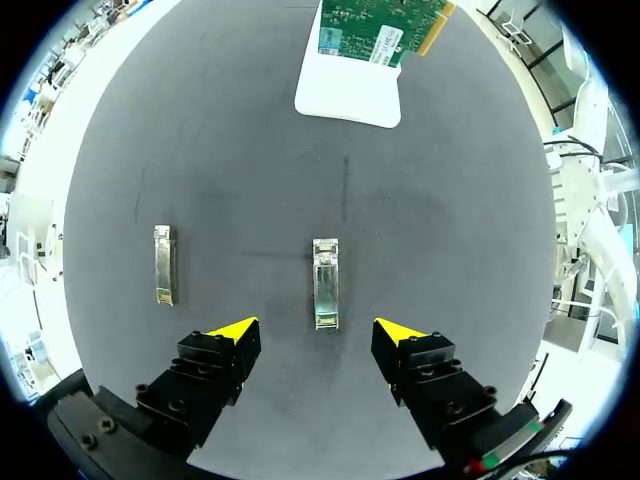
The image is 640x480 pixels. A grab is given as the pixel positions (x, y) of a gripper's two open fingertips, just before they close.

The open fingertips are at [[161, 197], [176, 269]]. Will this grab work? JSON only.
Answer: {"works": false, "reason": "slips"}

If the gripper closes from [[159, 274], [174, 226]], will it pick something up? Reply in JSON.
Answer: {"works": false, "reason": "finger_hits_object"}

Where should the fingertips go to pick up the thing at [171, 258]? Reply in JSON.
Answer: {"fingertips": [[139, 247], [200, 255]]}

